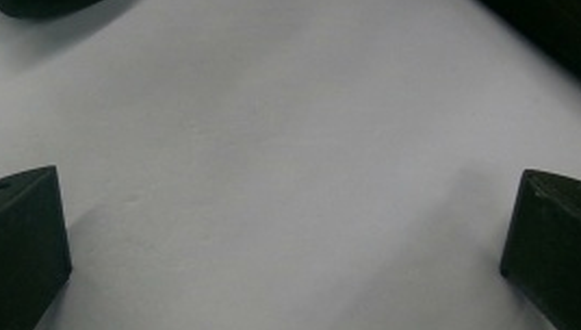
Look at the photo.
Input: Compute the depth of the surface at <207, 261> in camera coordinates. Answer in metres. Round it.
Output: 0.10 m
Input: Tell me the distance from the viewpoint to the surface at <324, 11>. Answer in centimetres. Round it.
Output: 13 cm
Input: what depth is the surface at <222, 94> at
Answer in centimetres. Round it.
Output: 12 cm
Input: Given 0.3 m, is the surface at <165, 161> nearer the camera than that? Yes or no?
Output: Yes
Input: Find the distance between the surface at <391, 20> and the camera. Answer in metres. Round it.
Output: 0.13 m
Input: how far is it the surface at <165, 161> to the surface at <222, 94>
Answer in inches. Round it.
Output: 1 in
